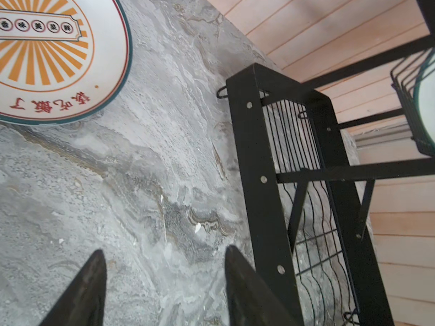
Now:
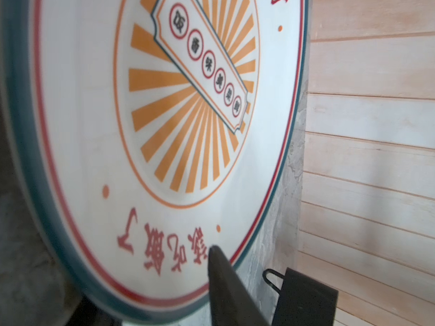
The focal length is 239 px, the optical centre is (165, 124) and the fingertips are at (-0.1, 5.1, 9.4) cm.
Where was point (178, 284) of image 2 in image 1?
[67, 112]
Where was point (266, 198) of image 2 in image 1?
[127, 56]
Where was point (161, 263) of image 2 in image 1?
[50, 109]
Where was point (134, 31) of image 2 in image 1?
out of view
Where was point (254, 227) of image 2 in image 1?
[123, 74]
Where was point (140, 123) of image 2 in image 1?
out of view
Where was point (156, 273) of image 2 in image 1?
[46, 112]
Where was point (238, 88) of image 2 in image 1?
[59, 19]
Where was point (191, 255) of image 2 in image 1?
[76, 103]
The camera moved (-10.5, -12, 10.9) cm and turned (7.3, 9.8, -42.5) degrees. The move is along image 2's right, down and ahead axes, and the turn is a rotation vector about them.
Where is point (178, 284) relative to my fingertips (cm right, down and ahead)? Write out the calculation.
Same point in image 1: (67, 112)
Lens distortion: small
Without the rotation = (67, 112) rotated by (-7.3, -9.8, 42.5) degrees = (47, 58)
Parallax in y = 58 − 284 = -226 px
Pixels from centre = 58 − 124 = -66 px
Depth = (focal length × move down − pixels from centre × move ahead) ÷ parallax = (239 × (-12) − (-66) × 10.9) ÷ (-226) = (-2868 − (-719.4)) ÷ (-226) = -2148.6 ÷ (-226) = 9.5 cm
Right of the camera ≈ 0.5 cm
Down from the camera ≈ 5.9 cm
From the fingertips = (right, down, depth) − fingertips = (0.5, 5.9, 9.5) − (-0.1, 5.1, 9.4) = (0.6, 0.8, 0.1) cm
If I closed now, would that point be between the fingertips? yes
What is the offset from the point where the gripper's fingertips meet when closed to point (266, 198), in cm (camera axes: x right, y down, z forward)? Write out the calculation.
Same point in image 1: (127, 56)
Lens distortion: small
Without the rotation = (127, 56) rotated by (-7.3, -9.8, 42.5) degrees = (135, 62)
Parallax in y = 62 − 198 = -136 px
Pixels from centre = 62 − 124 = -62 px
Depth = (focal length × move down − pixels from centre × move ahead) ÷ parallax = (239 × (-12) − (-62) × 10.9) ÷ (-136) = (-2868 − (-675.8)) ÷ (-136) = -2192.2 ÷ (-136) = 16.1 cm
Right of the camera ≈ 6.8 cm
Down from the camera ≈ 4.6 cm
From the fingertips = (right, down, depth) − fingertips = (6.8, 4.6, 16.1) − (-0.1, 5.1, 9.4) = (6.9, -0.5, 6.7) cm
If I closed now, would that point be between the fingertips? no
